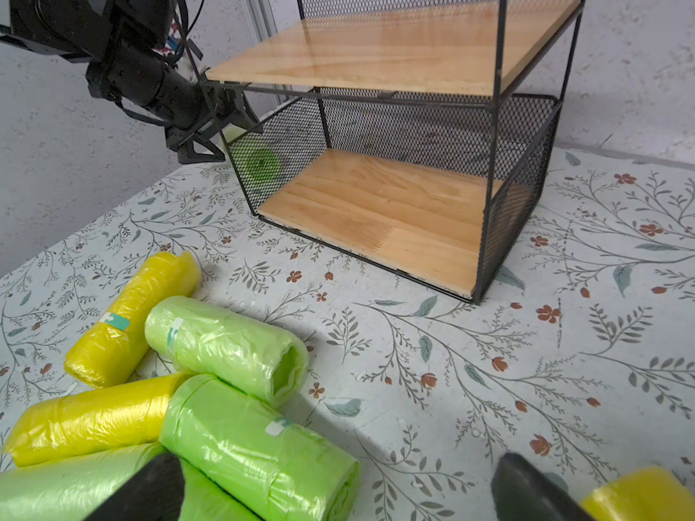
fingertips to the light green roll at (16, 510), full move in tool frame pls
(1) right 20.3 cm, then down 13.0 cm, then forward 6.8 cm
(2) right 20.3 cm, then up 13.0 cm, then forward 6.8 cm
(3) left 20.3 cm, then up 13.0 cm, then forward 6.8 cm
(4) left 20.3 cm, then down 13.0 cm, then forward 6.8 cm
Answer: (4) left 20.3 cm, then down 13.0 cm, then forward 6.8 cm
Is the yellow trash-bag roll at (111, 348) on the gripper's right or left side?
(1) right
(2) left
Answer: (2) left
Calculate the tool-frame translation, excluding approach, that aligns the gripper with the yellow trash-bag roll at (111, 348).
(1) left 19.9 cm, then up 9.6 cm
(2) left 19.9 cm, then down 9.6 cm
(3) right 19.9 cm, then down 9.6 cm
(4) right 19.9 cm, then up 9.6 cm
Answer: (2) left 19.9 cm, then down 9.6 cm
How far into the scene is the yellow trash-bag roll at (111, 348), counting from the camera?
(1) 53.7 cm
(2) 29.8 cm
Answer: (2) 29.8 cm
